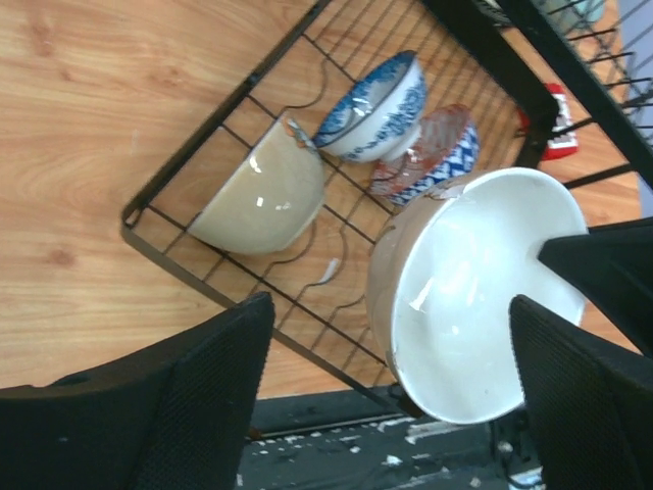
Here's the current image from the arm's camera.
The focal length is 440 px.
Looking at this frame, should the TCP go left to align with the patterned bowl seen at (374, 114)?
[1] Yes [2] No
1
Which is nearer the gripper, the dish rack seen at (351, 33) or the beige bowl seen at (257, 214)?
[1] the beige bowl [2] the dish rack
1
how far do the fingers have to go forward to get to the patterned bowl seen at (374, 114)
[1] 21.7cm [2] 10.5cm [3] 5.1cm [4] 2.5cm
1
